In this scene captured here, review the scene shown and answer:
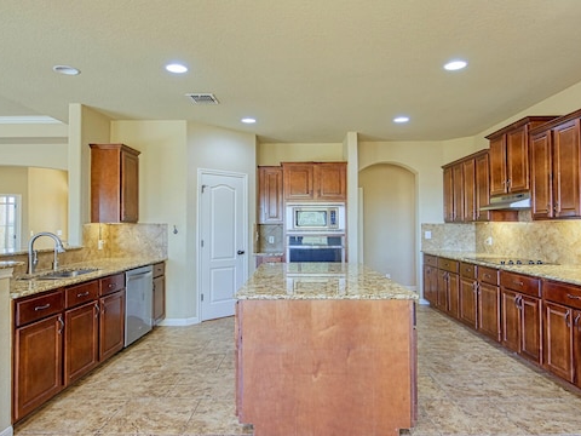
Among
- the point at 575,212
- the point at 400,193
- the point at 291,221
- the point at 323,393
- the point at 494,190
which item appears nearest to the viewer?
the point at 323,393

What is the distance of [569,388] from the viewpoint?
10.2 feet

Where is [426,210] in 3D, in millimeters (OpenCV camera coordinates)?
(2133, -123, 6422)

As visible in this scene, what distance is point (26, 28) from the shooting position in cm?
275

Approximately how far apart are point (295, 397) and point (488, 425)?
125 cm

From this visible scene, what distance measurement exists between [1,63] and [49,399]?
2.63 metres

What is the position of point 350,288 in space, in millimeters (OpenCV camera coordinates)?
(372, 439, 2546)

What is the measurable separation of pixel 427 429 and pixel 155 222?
395cm

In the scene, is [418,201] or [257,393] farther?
[418,201]

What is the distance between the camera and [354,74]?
3.59 metres

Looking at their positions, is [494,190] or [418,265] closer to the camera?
[494,190]

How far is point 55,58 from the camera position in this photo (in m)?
3.26

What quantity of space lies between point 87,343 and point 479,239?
5247 millimetres

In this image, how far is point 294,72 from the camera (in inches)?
139

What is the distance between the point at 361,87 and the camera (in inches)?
155

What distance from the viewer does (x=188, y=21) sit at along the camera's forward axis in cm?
267

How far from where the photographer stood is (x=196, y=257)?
532 centimetres

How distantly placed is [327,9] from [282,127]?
122 inches

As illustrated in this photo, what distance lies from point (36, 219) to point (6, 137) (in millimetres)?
3384

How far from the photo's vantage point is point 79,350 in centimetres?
320

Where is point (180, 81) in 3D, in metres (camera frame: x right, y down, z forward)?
(-1.01, -1.25, 3.80)

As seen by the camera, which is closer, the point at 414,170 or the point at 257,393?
the point at 257,393

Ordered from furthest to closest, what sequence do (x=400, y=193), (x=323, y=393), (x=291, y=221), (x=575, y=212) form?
(x=400, y=193)
(x=291, y=221)
(x=575, y=212)
(x=323, y=393)
